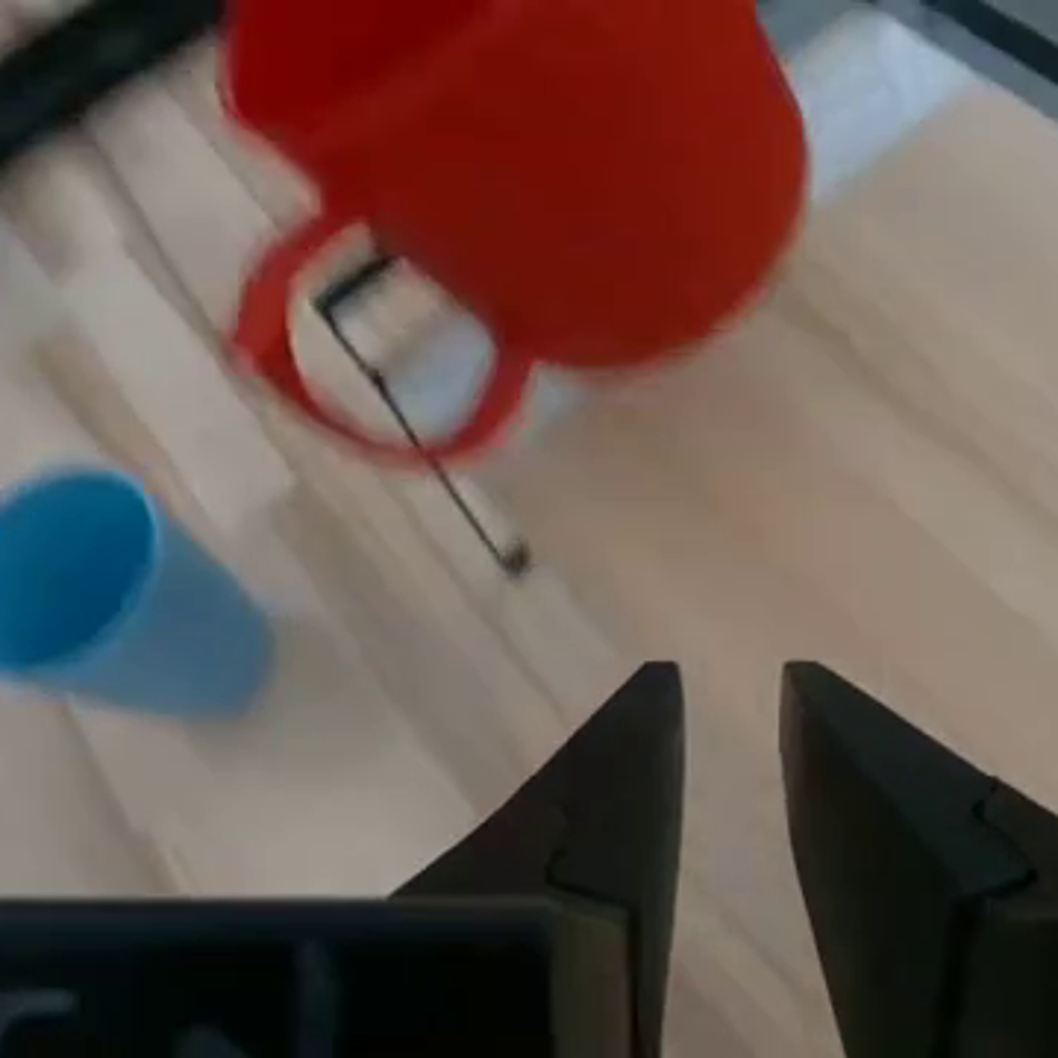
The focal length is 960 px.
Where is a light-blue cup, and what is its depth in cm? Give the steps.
Location: (51, 553)
Endpoints: (92, 697), (137, 484)
Apparent size = √((137 − 92)² + (697 − 484)²) = 218 px
Real size ≈ 7.4 cm
Distance = focal length × real size ÷ apparent size = 960 × 7.4 ÷ 218 = 32.6 cm
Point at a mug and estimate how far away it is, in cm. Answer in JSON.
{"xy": [553, 142], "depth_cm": 15.3}
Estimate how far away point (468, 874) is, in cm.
6.1
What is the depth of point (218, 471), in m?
0.450
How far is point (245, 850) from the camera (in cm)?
37.4
